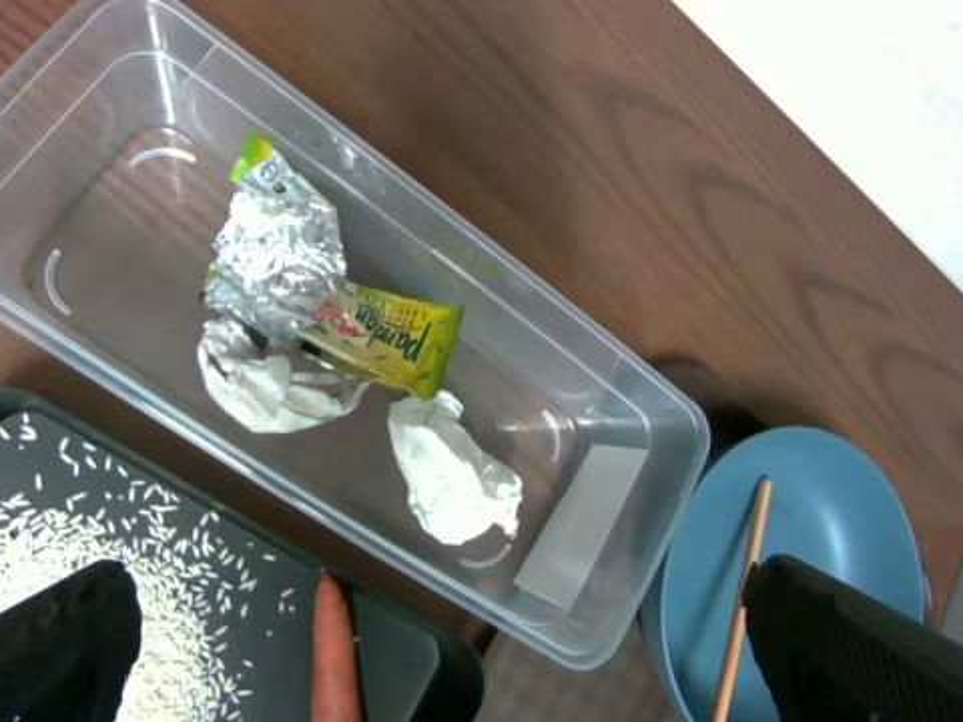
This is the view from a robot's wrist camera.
In the comparison of the yellow-green wrapper at (390,333) and the blue plate at (837,518), the gripper's nearest is the yellow-green wrapper.
